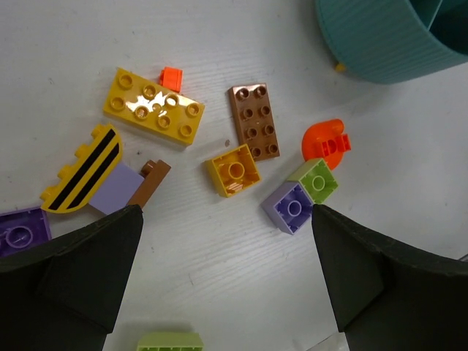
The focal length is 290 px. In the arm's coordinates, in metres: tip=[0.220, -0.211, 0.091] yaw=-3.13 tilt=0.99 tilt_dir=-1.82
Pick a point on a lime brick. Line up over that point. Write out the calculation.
Lime brick: pixel (316, 180)
Spot straight below the gripper: (190, 204)
Gap right in the image ≈ 0.108 m
Gap up in the image ≈ 0.020 m
Image right, in the arm's axes = (cos(yaw), sin(yaw)) = (cos(-3.13), sin(-3.13)) = (-1.000, -0.012)
Image up, in the arm's axes = (-sin(yaw), cos(yaw)) = (0.012, -1.000)
Move = gap right · image right + gap up · image up = 0.108 · (-1.000, -0.012) + 0.020 · (0.012, -1.000) = (-0.108, -0.021) m
New position = tip + move = (0.220, -0.211) + (-0.108, -0.021) = (0.112, -0.232) m
Length of the move = √((-0.108)² + (-0.021)²) = 0.110 m
Lined up already (within 0.02 m)? 0.110 ≥ 0.02, so no
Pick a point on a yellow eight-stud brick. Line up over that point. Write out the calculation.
Yellow eight-stud brick: pixel (153, 107)
Spot straight below the gripper: (190, 204)
Gap right in the image ≈ -0.032 m
Gap up in the image ≈ 0.068 m
Image right, in the arm's axes = (cos(yaw), sin(yaw)) = (cos(-3.13), sin(-3.13)) = (-1.000, -0.012)
Image up, in the arm's axes = (-sin(yaw), cos(yaw)) = (0.012, -1.000)
Move = gap right · image right + gap up · image up = -0.032 · (-1.000, -0.012) + 0.068 · (0.012, -1.000) = (0.033, -0.068) m
New position = tip + move = (0.220, -0.211) + (0.033, -0.068) = (0.253, -0.279) m
Length of the move = √(0.033² + (-0.068)²) = 0.076 m
Lined up already (within 0.02 m)? 0.076 ≥ 0.02, so no
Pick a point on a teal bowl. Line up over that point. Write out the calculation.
Teal bowl: pixel (380, 44)
Spot straight below the gripper: (190, 204)
Gap right in the image ≈ 0.131 m
Gap up in the image ≈ 0.122 m
Image right, in the arm's axes = (cos(yaw), sin(yaw)) = (cos(-3.13), sin(-3.13)) = (-1.000, -0.012)
Image up, in the arm's axes = (-sin(yaw), cos(yaw)) = (0.012, -1.000)
Move = gap right · image right + gap up · image up = 0.131 · (-1.000, -0.012) + 0.122 · (0.012, -1.000) = (-0.130, -0.124) m
New position = tip + move = (0.220, -0.211) + (-0.130, -0.124) = (0.090, -0.335) m
Length of the move = √((-0.130)² + (-0.124)²) = 0.180 m
Lined up already (within 0.02 m)? 0.180 ≥ 0.02, so no
